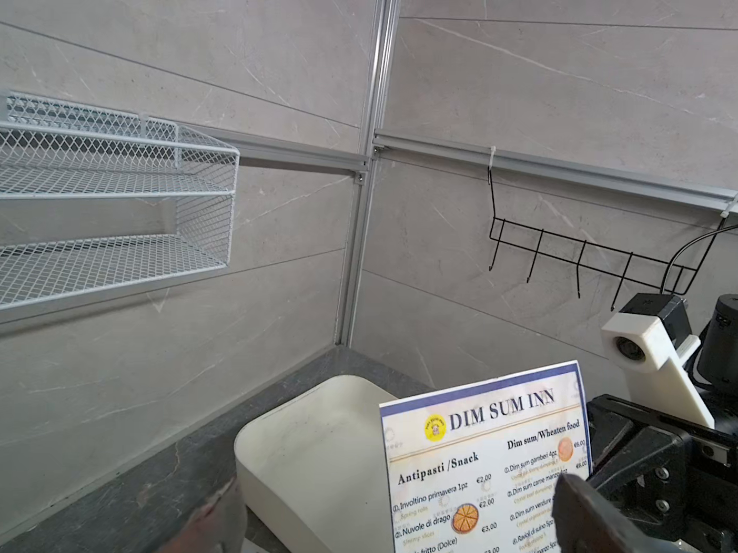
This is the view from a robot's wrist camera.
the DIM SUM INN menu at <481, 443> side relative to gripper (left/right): right
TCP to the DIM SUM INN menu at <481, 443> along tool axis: 7.9 centimeters
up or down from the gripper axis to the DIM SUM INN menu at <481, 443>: down
